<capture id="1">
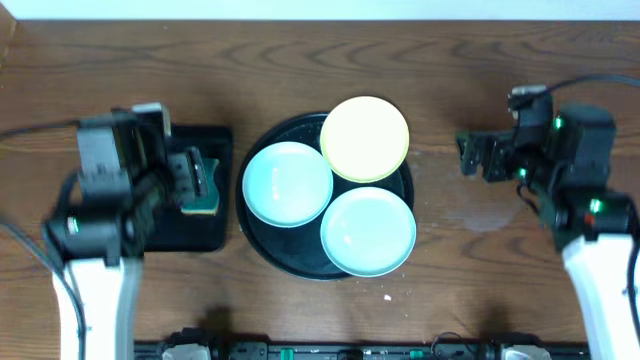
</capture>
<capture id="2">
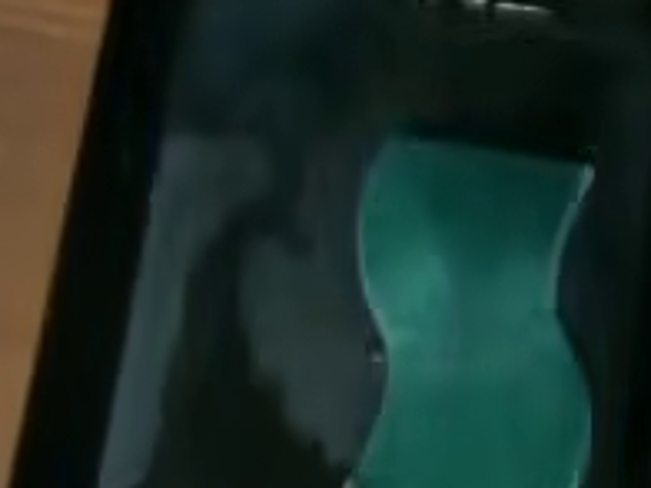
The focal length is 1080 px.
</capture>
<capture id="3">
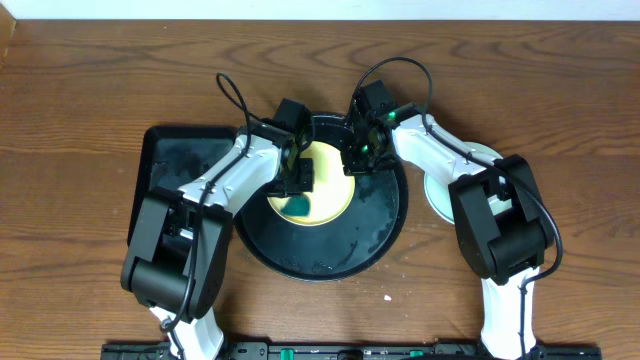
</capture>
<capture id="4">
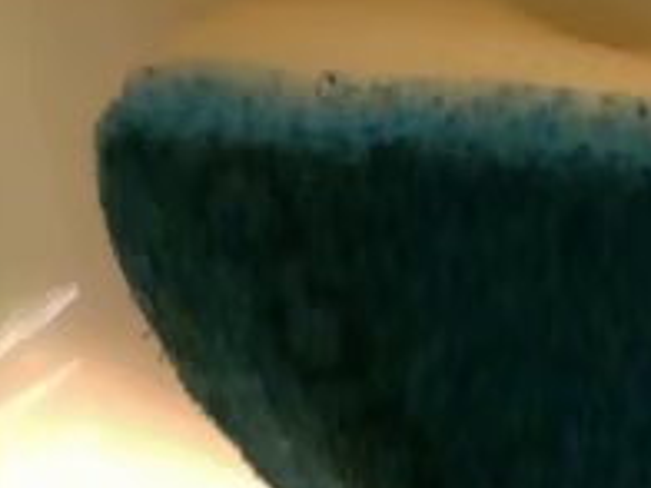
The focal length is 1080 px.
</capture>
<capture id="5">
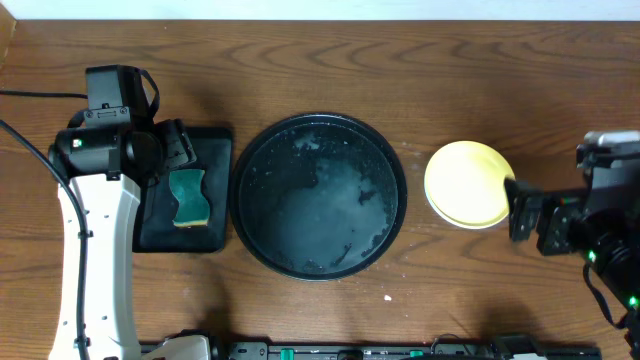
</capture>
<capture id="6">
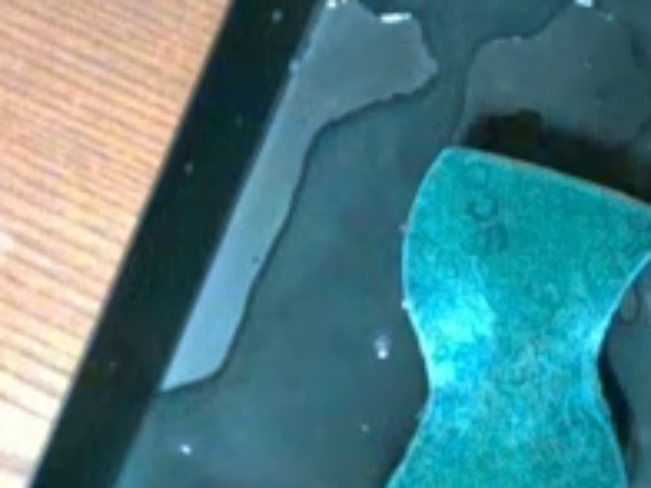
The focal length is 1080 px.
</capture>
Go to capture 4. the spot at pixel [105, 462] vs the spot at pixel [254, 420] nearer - The spot at pixel [254, 420].
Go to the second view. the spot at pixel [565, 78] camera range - 369 millimetres.
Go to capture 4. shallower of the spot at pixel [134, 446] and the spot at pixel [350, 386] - The spot at pixel [350, 386].
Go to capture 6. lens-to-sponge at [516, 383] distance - 287 millimetres.
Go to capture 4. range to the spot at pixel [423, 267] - 71 millimetres.
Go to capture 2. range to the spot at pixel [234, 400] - 370 millimetres.
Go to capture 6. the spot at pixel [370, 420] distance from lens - 321 millimetres.
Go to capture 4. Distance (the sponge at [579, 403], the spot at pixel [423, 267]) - 14 millimetres.
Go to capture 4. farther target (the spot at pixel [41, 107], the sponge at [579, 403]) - The spot at pixel [41, 107].
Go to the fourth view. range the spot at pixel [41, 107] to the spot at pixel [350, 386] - 37 millimetres.
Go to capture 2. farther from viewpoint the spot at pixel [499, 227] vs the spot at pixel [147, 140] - The spot at pixel [147, 140].
